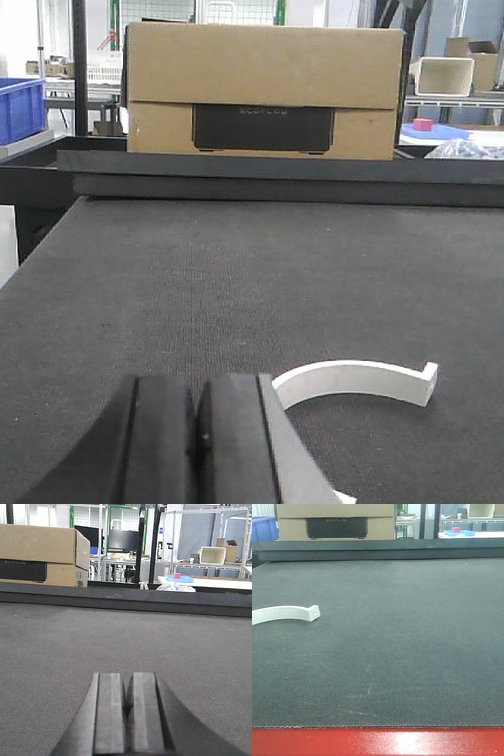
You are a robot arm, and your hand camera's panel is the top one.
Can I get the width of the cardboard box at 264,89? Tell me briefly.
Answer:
roughly 0.208 m
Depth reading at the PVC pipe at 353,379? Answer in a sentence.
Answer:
Its depth is about 0.424 m.
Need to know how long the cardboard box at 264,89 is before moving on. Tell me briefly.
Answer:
0.448 m.
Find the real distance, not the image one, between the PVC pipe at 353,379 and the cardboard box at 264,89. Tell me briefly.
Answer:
roughly 0.640 m
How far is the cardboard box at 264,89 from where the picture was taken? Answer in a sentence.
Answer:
The depth is 0.955 m.
